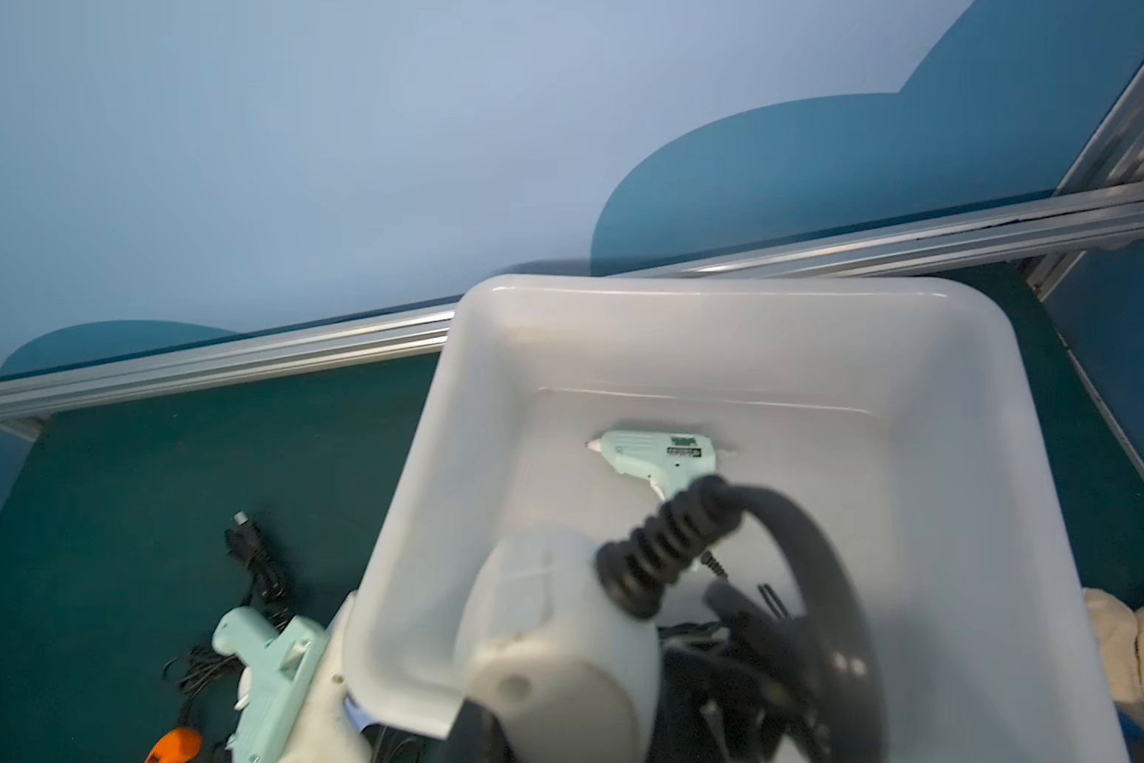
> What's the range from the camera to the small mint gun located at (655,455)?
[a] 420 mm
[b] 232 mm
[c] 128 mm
a
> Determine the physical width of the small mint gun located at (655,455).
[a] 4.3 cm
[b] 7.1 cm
a
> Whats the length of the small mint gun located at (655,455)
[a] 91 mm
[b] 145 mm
a
